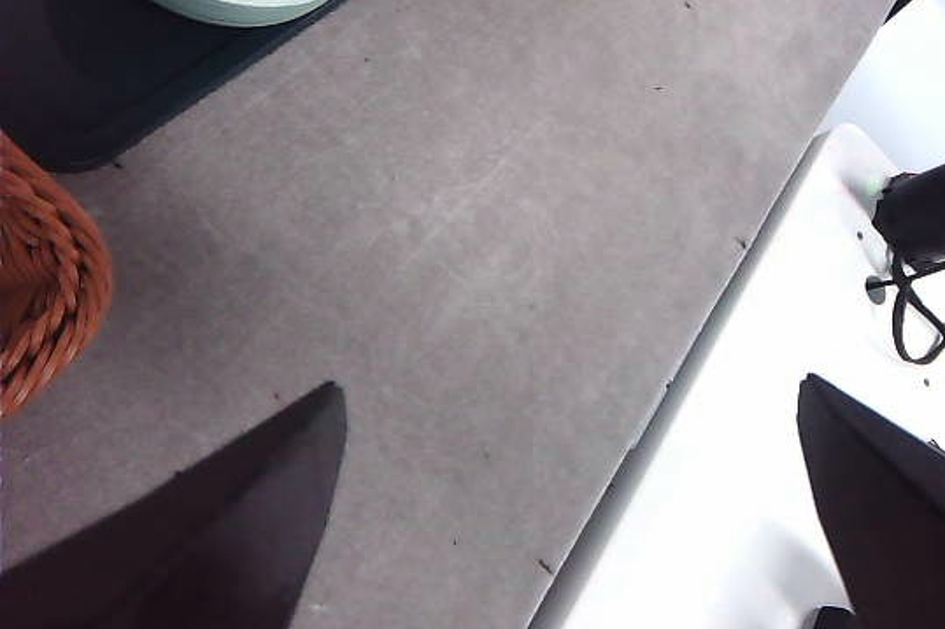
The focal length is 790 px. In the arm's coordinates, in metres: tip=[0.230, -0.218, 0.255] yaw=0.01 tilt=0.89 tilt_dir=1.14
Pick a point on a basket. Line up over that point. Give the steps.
Basket: at (56, 274)
Going straight down, the gripper lands at: (301, 503)
Error right in the image ≈ -0.091 m
Error up in the image ≈ 0.059 m
Image right, in the arm's axes = (cos(yaw), sin(yaw)) = (cos(0.01), sin(0.01)) = (1.000, 0.010)
Image up, in the arm's axes = (-sin(yaw), cos(yaw)) = (-0.010, 1.000)
Move = error right × image right + error up × image up = -0.091 × (1.000, 0.010) + 0.059 × (-0.010, 1.000) = (-0.092, 0.058) m
Goal = tip + move = (0.230, -0.218) + (-0.092, 0.058) = (0.138, -0.160) m
Length of the move = √((-0.092)² + 0.058²) = 0.109 m
Lined up before the move (within 0.02 m)? 0.109 ≥ 0.02, so no
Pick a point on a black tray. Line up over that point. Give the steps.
Black tray: at (99, 67)
Going straight down, the gripper lands at: (301, 503)
Error right in the image ≈ -0.102 m
Error up in the image ≈ 0.159 m
Image right, in the arm's axes = (cos(yaw), sin(yaw)) = (cos(0.01), sin(0.01)) = (1.000, 0.010)
Image up, in the arm's axes = (-sin(yaw), cos(yaw)) = (-0.010, 1.000)
Move = error right × image right + error up × image up = -0.102 × (1.000, 0.010) + 0.159 × (-0.010, 1.000) = (-0.104, 0.158) m
Goal = tip + move = (0.230, -0.218) + (-0.104, 0.158) = (0.126, -0.060) m
Length of the move = √((-0.104)² + 0.158²) = 0.189 m
Lined up before the move (within 0.02 m)? 0.189 ≥ 0.02, so no
